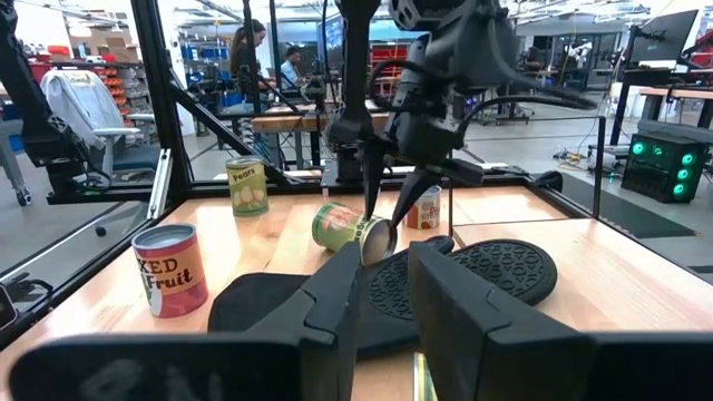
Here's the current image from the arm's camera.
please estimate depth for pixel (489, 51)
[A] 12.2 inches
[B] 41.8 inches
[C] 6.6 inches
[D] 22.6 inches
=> A
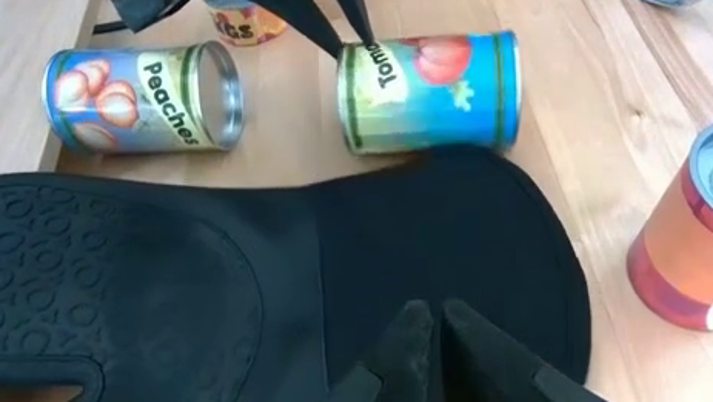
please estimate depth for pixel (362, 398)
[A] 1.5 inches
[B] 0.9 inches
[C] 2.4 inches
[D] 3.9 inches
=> C
